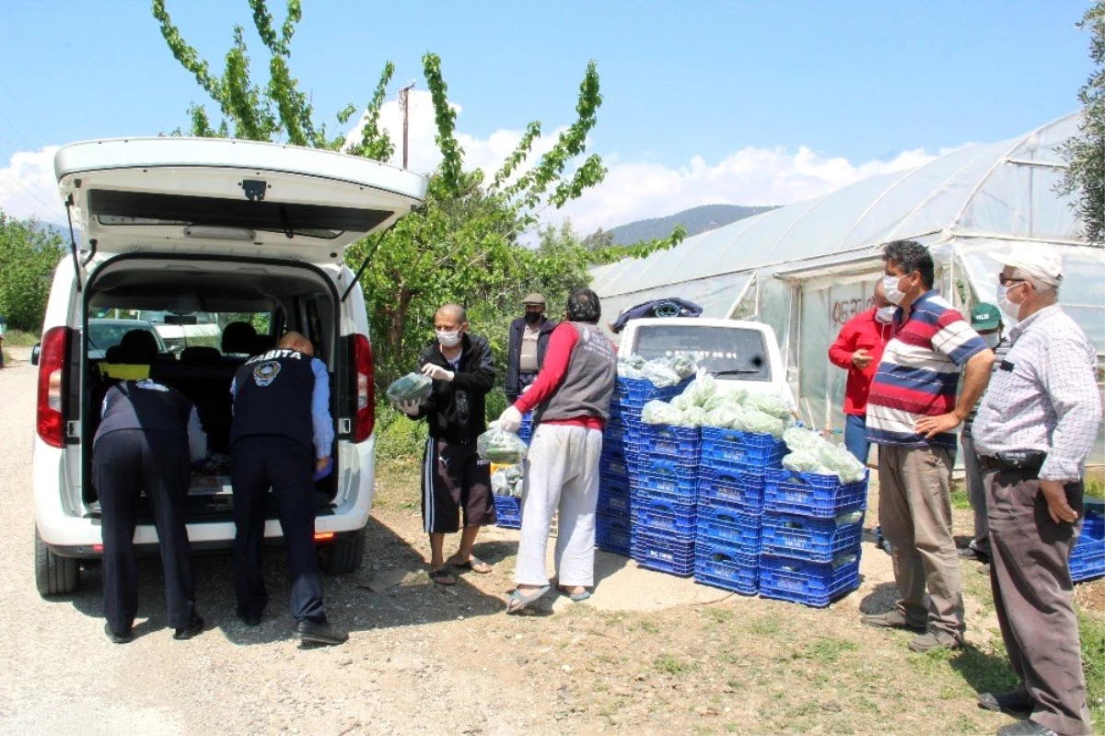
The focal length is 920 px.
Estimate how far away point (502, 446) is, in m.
5.38
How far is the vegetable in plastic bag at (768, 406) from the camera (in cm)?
597.7
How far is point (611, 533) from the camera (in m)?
6.61
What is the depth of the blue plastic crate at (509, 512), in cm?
756.6
